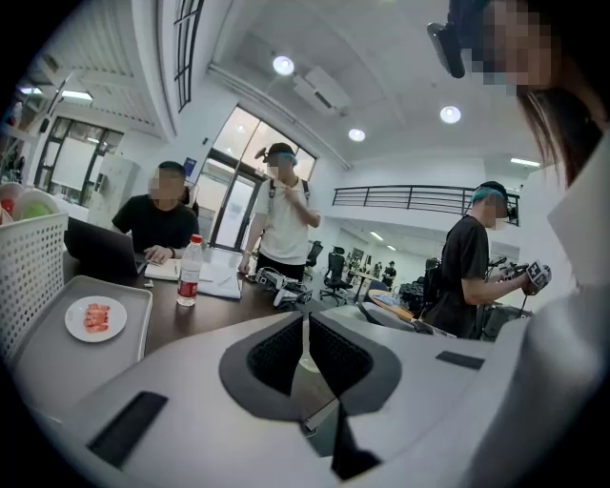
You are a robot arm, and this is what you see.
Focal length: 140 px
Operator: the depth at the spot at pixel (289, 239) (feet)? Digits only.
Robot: 3.2
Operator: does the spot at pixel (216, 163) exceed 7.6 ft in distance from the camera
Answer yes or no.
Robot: yes
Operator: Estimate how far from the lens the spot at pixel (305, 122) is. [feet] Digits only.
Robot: 12.7
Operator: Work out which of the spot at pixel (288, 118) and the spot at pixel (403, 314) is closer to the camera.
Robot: spot at pixel (403, 314)
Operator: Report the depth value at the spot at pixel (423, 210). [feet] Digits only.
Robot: 10.6
